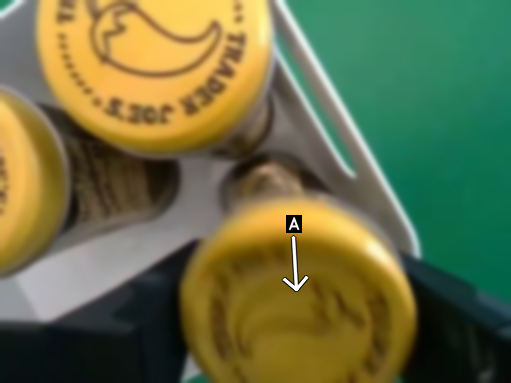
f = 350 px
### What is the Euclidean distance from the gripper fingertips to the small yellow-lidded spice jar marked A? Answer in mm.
40 millimetres

